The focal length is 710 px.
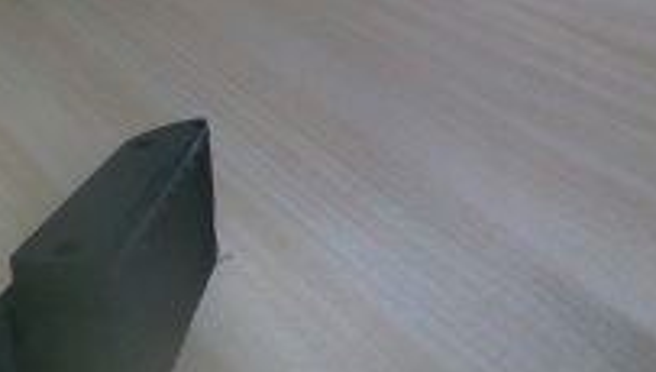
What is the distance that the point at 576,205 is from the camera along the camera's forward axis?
148 millimetres

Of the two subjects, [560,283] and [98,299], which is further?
[560,283]

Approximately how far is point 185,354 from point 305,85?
2.82 inches

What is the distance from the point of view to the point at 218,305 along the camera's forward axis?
0.521 feet

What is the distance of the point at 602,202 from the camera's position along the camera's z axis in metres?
0.15

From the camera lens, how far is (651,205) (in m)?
0.14

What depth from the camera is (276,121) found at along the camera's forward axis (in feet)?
0.59

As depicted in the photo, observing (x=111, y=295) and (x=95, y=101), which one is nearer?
(x=111, y=295)

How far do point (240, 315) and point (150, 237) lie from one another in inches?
3.19

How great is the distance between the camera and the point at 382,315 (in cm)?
14.8

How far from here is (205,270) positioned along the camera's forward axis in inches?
3.92

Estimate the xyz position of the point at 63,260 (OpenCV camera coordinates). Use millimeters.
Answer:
(-25, 7, 69)

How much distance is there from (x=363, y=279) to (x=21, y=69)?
0.13 metres

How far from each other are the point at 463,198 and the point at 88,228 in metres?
0.10

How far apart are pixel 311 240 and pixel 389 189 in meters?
0.02

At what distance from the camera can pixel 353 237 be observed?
15.8cm

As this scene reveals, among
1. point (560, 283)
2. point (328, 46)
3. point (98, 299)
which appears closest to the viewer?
point (98, 299)

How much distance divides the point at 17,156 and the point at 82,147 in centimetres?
1.9

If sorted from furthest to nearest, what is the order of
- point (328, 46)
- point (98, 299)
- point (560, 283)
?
point (328, 46), point (560, 283), point (98, 299)

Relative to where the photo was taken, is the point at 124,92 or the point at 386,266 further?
the point at 124,92

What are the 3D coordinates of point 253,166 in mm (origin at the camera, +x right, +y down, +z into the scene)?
(-18, -5, 175)

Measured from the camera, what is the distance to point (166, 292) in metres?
0.09

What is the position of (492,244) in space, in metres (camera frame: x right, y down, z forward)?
(0.035, 0.012, 0.149)
